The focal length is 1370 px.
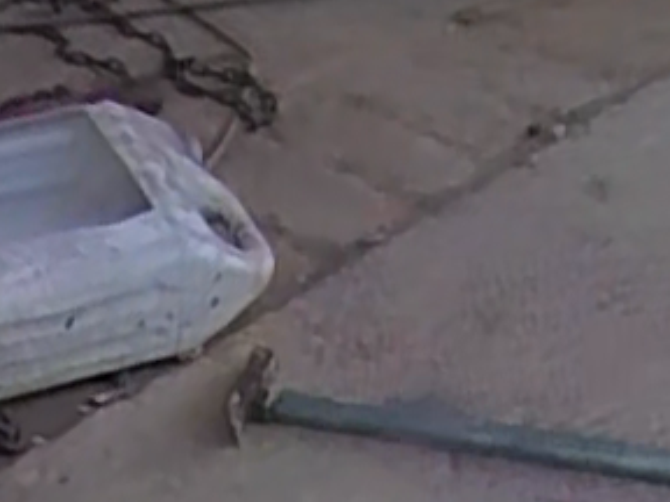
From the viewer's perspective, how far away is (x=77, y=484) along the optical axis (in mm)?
1055

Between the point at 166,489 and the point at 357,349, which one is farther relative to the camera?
the point at 357,349

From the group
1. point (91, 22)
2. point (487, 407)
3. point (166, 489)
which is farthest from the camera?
point (91, 22)

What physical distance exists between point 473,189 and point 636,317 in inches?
11.04

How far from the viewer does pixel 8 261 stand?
109.0 cm

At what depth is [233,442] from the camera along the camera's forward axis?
1112 millimetres

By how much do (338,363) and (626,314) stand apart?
0.254 metres

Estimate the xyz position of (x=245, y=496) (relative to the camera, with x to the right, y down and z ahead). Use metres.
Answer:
(-0.068, 0.187, 1.041)

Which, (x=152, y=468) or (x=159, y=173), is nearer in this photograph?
(x=152, y=468)

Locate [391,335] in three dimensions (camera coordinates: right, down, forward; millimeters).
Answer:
(49, 73, 1189)

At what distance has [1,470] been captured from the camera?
109.3cm

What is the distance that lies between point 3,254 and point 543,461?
18.07 inches

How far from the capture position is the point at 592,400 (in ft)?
3.674

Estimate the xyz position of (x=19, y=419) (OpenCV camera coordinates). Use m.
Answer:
(-0.266, 0.142, 1.150)

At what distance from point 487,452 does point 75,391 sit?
0.351 metres

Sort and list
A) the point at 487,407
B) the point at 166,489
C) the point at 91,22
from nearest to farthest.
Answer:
the point at 166,489 < the point at 487,407 < the point at 91,22

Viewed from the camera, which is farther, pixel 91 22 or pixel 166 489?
pixel 91 22

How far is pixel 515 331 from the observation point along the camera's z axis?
1.204 m

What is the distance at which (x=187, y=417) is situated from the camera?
116.1 centimetres

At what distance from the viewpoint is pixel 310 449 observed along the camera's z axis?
1.128 m

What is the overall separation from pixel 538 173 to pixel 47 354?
556mm

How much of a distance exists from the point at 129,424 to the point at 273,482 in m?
0.139

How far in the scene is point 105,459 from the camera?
1.084 m
